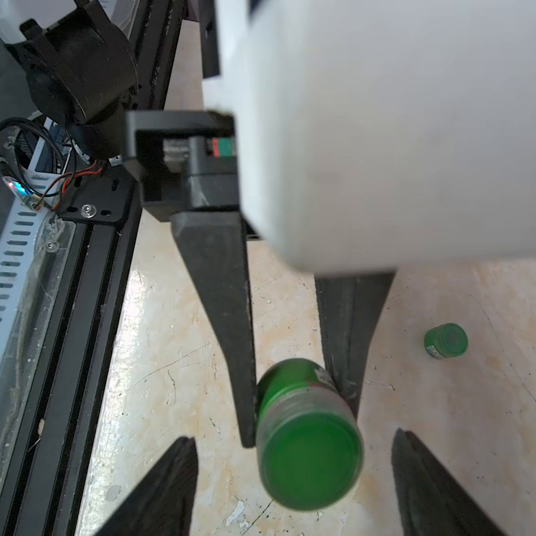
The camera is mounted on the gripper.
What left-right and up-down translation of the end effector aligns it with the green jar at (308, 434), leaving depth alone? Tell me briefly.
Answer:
Move 4 mm right and 5 mm up.
